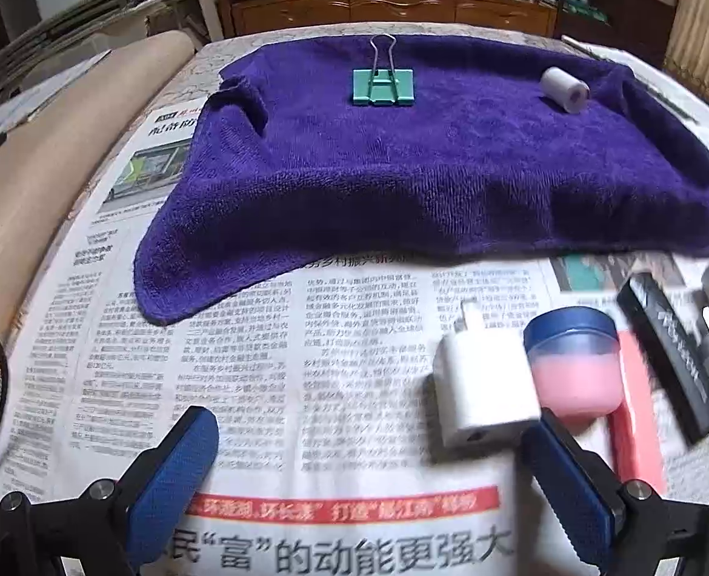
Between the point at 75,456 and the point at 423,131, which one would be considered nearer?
the point at 75,456

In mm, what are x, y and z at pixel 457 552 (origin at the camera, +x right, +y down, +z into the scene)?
(30, 78, 87)

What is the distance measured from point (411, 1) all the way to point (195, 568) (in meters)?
2.168

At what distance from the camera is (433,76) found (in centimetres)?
26.5

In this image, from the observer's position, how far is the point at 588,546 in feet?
0.183

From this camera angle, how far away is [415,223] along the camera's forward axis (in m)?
0.138

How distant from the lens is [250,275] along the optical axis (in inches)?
5.87

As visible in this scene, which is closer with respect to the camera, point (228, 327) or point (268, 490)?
point (268, 490)

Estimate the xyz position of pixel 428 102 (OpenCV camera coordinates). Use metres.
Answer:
(0.050, -0.130, 0.234)

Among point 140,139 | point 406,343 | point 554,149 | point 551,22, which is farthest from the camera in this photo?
point 551,22

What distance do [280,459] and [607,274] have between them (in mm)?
158

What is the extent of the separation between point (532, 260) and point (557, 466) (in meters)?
0.097

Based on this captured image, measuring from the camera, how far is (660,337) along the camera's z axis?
0.112 m

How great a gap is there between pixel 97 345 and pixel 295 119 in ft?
0.584

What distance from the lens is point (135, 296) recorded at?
0.151m

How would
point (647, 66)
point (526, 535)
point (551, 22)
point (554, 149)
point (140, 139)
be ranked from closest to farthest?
point (526, 535), point (554, 149), point (140, 139), point (647, 66), point (551, 22)

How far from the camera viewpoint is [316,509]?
0.320ft

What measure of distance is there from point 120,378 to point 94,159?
0.679 ft

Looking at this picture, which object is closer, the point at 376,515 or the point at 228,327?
the point at 376,515

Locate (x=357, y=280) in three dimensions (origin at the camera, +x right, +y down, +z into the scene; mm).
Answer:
(1, -3, 149)

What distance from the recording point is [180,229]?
0.136 meters

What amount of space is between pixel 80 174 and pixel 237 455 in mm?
244

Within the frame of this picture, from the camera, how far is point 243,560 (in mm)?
87
